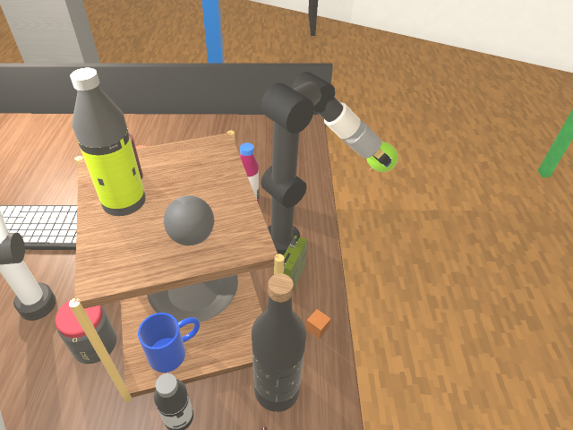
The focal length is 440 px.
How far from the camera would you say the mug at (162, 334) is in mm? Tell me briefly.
The depth is 768 millimeters.
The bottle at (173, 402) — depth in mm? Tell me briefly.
The depth is 623 millimeters.
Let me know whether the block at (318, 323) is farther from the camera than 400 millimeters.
Yep.
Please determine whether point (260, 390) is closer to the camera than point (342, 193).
Yep.
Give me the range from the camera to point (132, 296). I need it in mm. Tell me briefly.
539 millimeters, roughly.
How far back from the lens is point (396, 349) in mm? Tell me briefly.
1592 millimeters, roughly.
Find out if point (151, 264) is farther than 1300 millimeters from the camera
Nope.
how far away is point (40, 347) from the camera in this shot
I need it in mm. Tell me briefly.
About 776 millimeters.
